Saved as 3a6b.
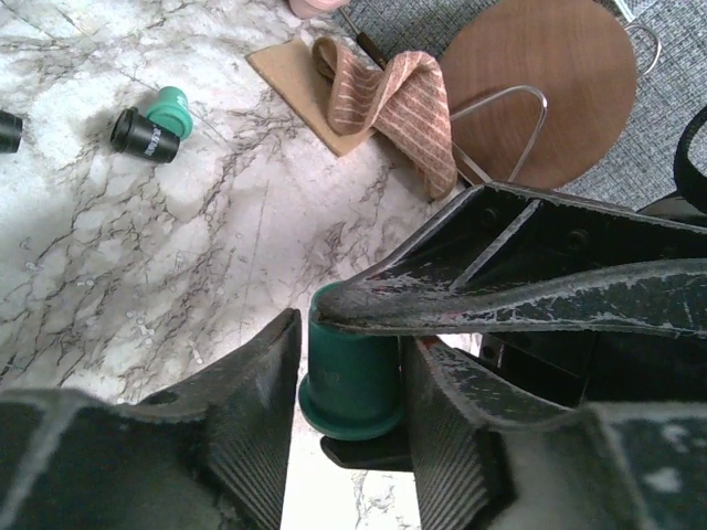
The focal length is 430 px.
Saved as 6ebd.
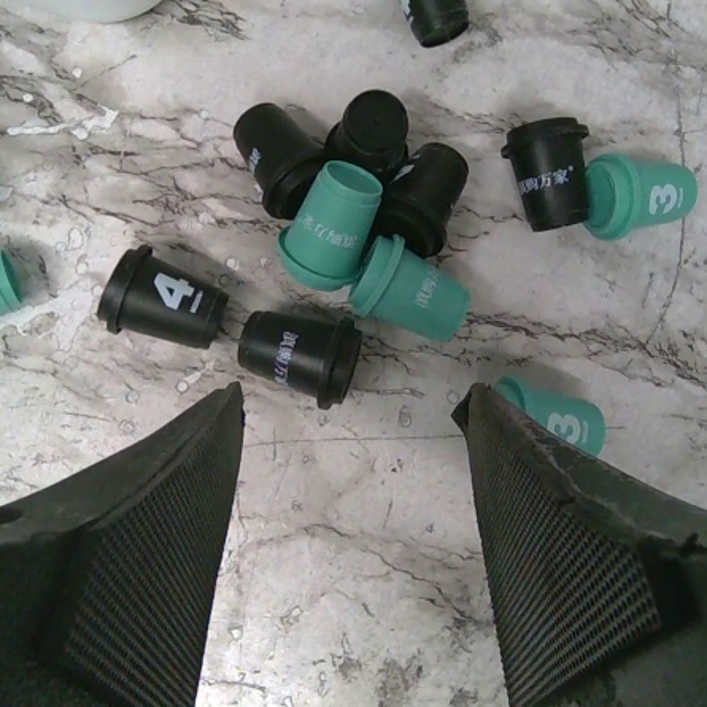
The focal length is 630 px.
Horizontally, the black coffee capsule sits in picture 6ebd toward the left.
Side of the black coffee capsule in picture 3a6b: left.
